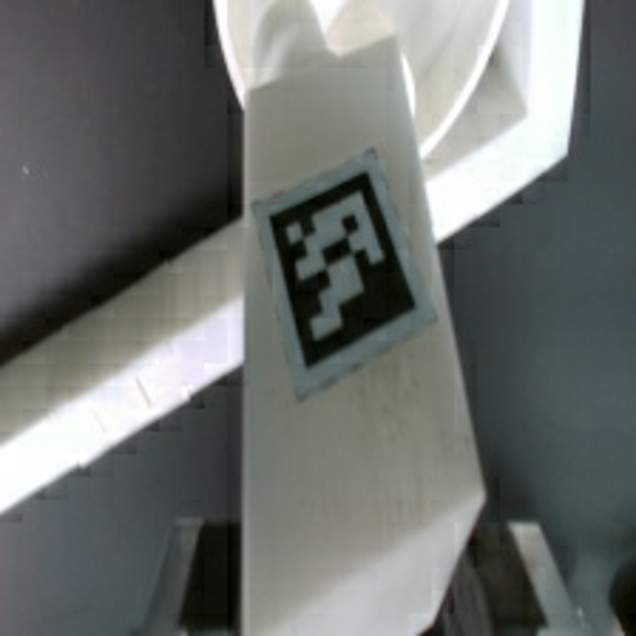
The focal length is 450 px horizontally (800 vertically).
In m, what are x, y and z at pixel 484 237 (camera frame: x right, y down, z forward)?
(0.086, -0.023, 0.240)

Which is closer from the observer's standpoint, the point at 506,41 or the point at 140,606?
the point at 506,41

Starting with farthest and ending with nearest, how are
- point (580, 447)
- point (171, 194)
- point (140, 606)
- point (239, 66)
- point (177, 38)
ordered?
point (580, 447)
point (140, 606)
point (171, 194)
point (177, 38)
point (239, 66)

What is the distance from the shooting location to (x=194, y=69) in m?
0.17

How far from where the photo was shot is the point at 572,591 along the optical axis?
0.46 m

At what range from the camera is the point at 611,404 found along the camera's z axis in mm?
335

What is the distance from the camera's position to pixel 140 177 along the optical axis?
0.601 ft

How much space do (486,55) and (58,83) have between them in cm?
15.4

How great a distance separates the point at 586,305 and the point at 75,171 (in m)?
0.28

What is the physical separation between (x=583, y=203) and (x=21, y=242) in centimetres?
27.4

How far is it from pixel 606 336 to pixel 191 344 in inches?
10.59

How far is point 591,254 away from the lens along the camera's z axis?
265 millimetres

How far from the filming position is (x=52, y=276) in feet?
0.63

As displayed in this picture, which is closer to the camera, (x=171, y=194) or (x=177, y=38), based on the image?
(x=177, y=38)

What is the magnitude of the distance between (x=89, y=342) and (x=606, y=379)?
0.33 m

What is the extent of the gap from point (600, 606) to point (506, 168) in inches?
17.39

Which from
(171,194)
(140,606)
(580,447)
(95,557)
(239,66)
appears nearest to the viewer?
(239,66)

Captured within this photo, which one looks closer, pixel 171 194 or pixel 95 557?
pixel 171 194

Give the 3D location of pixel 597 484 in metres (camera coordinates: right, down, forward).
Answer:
(0.232, 0.081, 0.379)

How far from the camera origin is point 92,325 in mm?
198

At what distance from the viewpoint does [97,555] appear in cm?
27.1

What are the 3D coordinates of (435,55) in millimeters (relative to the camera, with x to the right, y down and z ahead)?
(44, -56, 173)

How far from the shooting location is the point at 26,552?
0.26m
